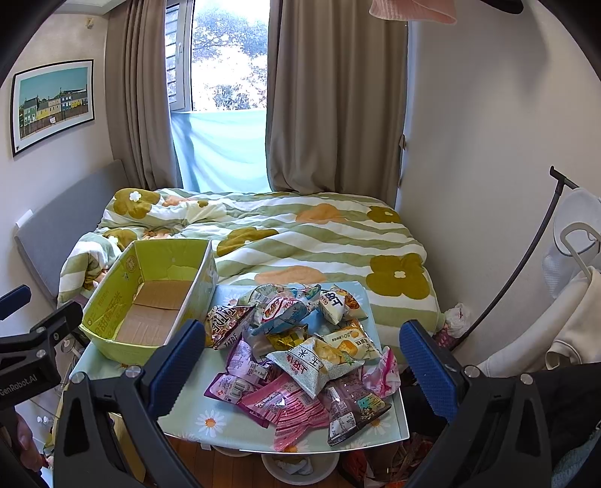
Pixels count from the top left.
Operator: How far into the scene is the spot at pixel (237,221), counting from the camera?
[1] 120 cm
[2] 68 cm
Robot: [1] 120 cm
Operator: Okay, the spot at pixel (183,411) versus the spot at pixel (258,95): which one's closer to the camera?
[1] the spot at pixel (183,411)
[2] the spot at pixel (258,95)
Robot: [1] the spot at pixel (183,411)
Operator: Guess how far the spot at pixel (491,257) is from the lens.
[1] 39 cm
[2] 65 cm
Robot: [2] 65 cm
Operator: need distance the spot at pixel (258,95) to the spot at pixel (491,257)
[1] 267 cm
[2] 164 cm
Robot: [2] 164 cm
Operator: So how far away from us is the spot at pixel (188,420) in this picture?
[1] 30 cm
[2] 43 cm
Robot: [1] 30 cm
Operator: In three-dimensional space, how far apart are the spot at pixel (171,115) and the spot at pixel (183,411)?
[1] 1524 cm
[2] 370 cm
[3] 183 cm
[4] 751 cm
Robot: [3] 183 cm
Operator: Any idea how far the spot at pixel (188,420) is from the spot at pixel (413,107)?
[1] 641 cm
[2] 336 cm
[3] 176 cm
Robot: [3] 176 cm
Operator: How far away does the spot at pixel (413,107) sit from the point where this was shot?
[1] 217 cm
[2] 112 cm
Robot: [2] 112 cm
